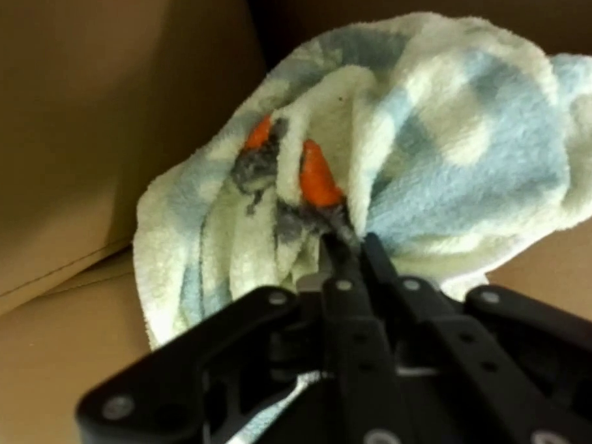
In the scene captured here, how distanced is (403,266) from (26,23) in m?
0.17

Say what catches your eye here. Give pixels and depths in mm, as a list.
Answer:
- patterned towel (433,162): 160 mm

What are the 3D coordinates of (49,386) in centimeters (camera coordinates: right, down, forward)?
(-13.0, 8.7, 24.6)

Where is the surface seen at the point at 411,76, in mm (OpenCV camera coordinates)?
(39, -50, 166)

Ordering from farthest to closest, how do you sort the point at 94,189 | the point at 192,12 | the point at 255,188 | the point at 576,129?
the point at 192,12 > the point at 94,189 > the point at 255,188 > the point at 576,129

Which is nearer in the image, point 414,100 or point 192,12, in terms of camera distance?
point 414,100

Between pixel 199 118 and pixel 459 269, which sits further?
pixel 199 118

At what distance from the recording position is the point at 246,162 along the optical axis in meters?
0.18

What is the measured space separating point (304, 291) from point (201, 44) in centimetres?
20.5

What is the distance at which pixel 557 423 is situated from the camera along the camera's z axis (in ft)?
0.25

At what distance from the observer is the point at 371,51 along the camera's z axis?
19.8 centimetres

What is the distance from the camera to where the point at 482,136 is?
15.7cm

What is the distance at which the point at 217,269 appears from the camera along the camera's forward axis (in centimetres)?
17.7

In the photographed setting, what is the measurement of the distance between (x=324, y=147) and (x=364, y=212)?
32 mm

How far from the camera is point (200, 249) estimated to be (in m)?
0.18

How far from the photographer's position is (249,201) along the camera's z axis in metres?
0.18

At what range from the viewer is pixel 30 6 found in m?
0.18
